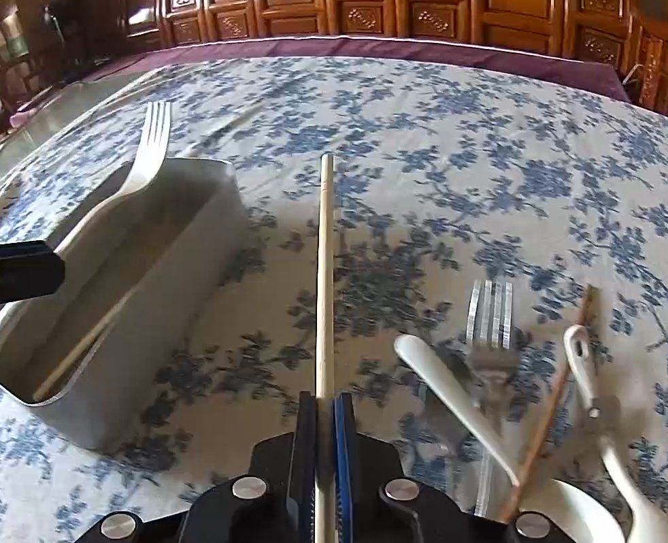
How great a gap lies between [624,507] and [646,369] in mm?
89

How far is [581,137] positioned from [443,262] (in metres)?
0.274

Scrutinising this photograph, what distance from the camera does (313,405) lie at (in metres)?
0.114

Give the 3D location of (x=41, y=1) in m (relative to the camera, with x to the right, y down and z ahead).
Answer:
(-1.302, -1.265, 1.251)

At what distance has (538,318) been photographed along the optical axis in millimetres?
232

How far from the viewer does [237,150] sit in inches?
16.24

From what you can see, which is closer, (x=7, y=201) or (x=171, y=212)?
(x=171, y=212)

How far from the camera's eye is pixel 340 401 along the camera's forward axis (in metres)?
0.113

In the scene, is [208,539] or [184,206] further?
[184,206]

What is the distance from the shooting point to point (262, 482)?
0.256ft

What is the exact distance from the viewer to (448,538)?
6.1 cm

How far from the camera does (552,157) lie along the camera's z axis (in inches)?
14.11

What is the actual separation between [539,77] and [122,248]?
35.89 inches

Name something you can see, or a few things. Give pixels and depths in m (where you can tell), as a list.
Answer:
- brown chopstick (552, 409): 0.189 m
- tray (218, 199): 0.259 m
- metal fork (490, 335): 0.227 m
- pale chopstick (325, 267)
- blue floral tablecloth (531, 171): 0.342 m

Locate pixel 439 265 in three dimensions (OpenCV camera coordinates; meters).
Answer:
(0.070, -0.005, 0.270)

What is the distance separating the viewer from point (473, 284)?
25.6cm

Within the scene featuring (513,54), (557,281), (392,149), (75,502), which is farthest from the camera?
(513,54)

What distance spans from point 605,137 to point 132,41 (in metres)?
1.812
